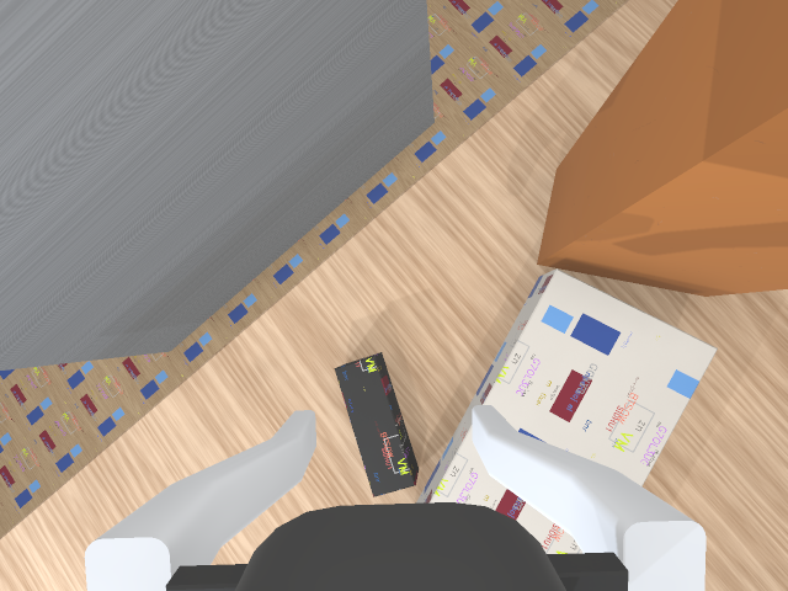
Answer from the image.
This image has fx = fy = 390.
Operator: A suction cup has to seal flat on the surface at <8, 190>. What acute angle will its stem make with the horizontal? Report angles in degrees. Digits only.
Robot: 0
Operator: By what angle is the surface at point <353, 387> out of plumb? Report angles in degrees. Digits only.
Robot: 90
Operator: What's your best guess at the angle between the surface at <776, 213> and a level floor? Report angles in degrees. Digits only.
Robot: 90
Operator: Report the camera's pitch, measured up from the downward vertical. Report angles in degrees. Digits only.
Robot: 9
